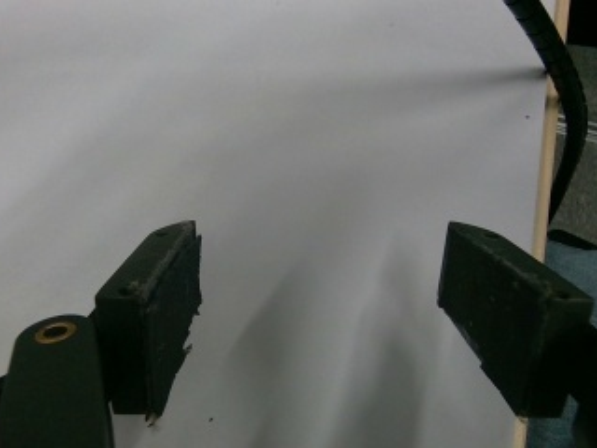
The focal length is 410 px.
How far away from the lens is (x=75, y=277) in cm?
14.0

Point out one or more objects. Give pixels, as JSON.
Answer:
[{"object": "black cable", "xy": [564, 92]}]

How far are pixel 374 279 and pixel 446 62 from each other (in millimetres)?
142

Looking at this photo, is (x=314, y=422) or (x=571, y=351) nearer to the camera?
(x=571, y=351)

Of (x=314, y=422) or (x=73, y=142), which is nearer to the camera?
(x=314, y=422)

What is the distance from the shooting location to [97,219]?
0.155 meters

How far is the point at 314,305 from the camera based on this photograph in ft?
0.442

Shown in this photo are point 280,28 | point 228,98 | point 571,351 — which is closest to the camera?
point 571,351

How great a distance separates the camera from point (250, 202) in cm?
16.1

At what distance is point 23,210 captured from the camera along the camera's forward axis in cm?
15.8

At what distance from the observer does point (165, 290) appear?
7.4 cm

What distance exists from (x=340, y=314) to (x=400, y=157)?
0.257 feet

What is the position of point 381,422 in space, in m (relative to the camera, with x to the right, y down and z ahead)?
(0.023, 0.056, 0.113)

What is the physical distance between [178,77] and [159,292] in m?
0.171

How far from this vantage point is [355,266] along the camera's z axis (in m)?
0.144

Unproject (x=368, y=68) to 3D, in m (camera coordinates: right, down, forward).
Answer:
(0.037, -0.083, 0.216)

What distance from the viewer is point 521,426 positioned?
11.4cm

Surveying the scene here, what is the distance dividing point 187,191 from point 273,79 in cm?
8.4
